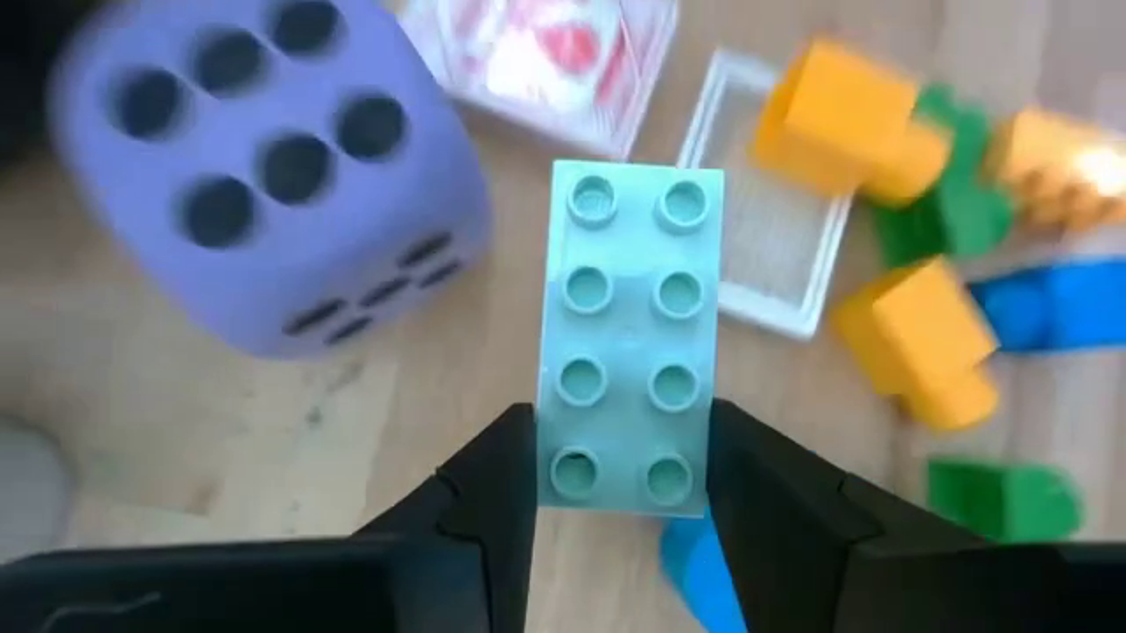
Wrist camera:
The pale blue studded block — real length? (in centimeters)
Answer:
5.9 cm
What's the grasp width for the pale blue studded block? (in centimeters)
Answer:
2.9 cm
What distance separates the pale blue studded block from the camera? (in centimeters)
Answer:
9.7 cm
